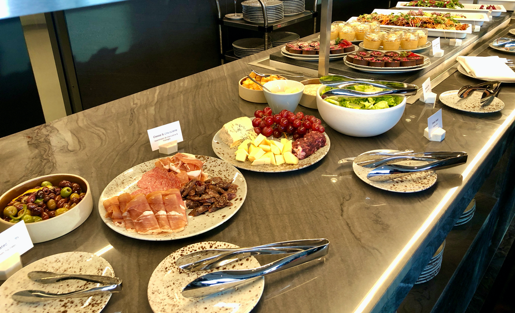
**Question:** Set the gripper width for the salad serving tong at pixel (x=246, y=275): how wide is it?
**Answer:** 5.4 centimetres

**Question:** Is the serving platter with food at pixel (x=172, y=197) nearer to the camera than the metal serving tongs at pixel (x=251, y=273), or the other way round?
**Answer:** the metal serving tongs

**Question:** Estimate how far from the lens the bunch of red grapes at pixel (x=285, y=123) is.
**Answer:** 121.1 centimetres

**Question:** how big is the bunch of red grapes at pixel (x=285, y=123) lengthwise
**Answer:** 16.8 centimetres

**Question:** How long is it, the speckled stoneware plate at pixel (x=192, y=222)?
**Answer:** 28.9 centimetres

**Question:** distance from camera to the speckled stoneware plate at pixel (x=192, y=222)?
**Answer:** 93.1 centimetres

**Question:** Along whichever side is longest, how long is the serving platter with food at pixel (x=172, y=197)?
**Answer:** 27.9 centimetres

